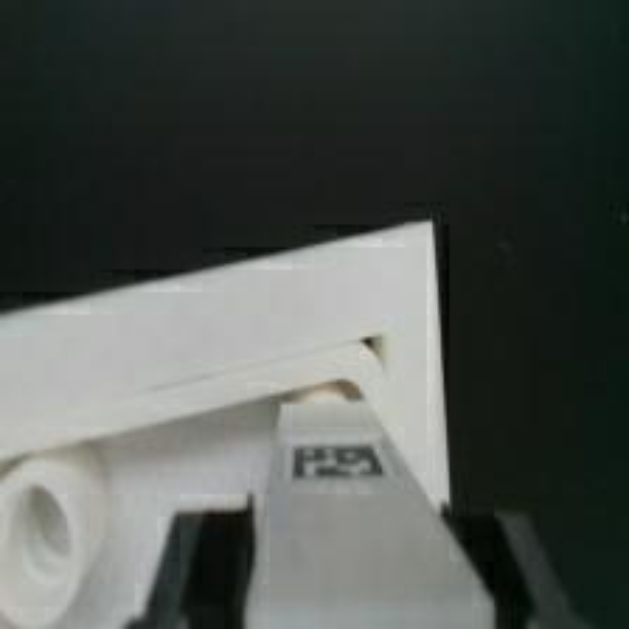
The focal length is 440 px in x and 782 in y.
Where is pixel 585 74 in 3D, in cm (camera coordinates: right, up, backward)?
(11.5, 5.7, -19.2)

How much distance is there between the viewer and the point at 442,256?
19.0 centimetres

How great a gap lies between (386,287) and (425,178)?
44 mm

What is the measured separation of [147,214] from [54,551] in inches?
3.34

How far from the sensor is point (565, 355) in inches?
7.75

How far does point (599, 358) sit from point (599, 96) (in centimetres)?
6.4

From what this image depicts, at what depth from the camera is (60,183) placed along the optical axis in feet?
0.571

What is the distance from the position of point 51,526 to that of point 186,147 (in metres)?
0.102

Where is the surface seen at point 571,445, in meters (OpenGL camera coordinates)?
(0.113, -0.034, -0.199)

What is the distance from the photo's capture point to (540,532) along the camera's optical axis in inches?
7.86

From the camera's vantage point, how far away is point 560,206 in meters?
0.193

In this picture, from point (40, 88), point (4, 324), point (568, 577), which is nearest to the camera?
point (4, 324)

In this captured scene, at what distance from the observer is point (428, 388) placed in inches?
6.38

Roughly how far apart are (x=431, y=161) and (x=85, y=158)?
0.139 m

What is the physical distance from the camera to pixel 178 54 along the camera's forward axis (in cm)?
17.6

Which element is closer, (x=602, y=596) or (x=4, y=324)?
(x=4, y=324)

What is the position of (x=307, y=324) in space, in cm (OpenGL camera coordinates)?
(-0.4, -0.3, -15.7)

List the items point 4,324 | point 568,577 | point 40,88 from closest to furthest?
point 4,324
point 40,88
point 568,577

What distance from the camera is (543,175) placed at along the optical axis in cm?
19.2

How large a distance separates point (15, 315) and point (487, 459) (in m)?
0.185

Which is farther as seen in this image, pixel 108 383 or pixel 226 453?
pixel 226 453

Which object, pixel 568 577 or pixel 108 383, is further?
pixel 568 577

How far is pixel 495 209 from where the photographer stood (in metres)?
0.191
